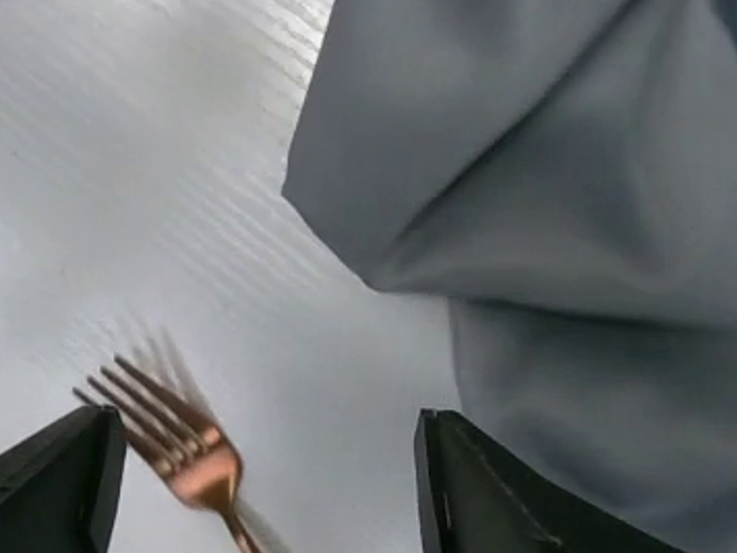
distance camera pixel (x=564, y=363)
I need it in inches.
8.9 in.
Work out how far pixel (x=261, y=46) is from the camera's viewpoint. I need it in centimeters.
23.9 cm.
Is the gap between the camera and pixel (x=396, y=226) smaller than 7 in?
Nope.
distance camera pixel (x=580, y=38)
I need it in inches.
7.7 in.
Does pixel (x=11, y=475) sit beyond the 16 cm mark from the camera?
Nope.
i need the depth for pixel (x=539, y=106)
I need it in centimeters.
20.9 cm.
